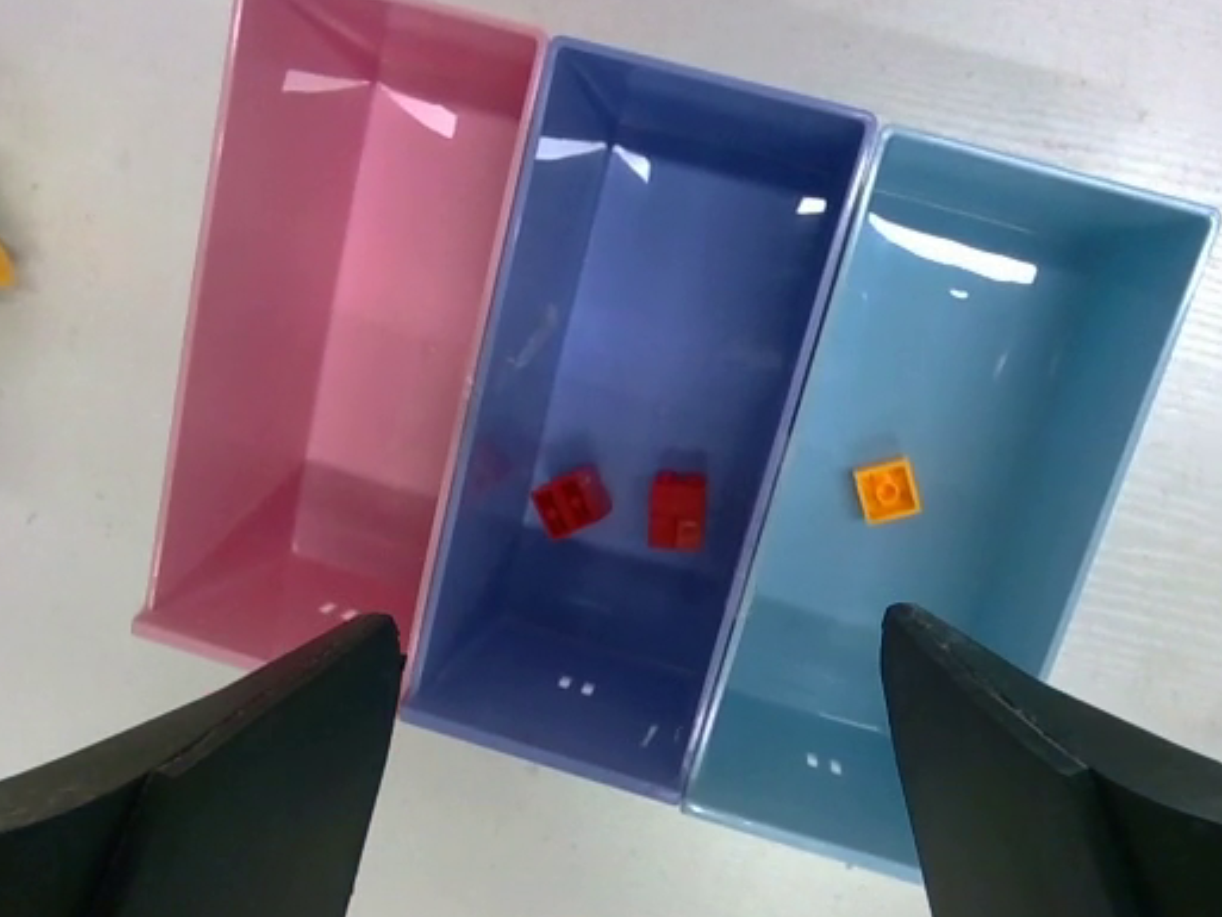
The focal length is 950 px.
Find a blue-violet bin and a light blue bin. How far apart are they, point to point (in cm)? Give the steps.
Blue-violet bin: pixel (668, 239), depth ≈ 27.6 cm
Light blue bin: pixel (1025, 334), depth ≈ 26.9 cm
Difference in the image plane ≈ 10.6 cm
Depth difference = 27.6 − 26.9 = 0.7 cm
Total distance = √(difference in the image plane² + depth difference²) = √(10.6² + 0.7²) = 10.6 cm
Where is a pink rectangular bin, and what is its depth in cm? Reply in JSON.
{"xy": [322, 334], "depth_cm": 29.1}
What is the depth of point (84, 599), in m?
0.33
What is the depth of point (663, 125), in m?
0.26
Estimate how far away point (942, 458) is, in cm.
27.8
